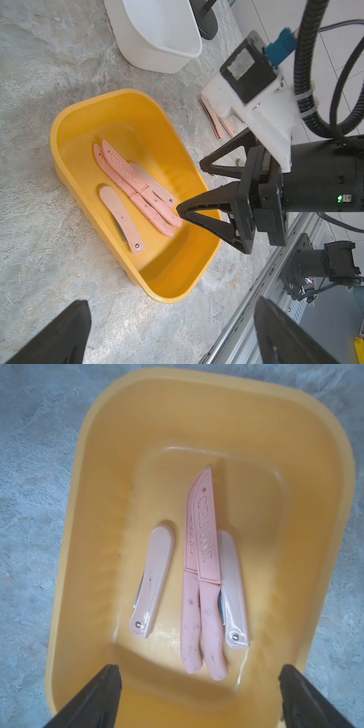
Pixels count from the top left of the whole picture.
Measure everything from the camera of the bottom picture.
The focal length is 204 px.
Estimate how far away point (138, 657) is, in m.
0.209
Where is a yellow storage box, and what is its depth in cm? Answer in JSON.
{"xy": [72, 540], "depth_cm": 13.9}
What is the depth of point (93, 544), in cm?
16.2
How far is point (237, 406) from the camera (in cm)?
12.7
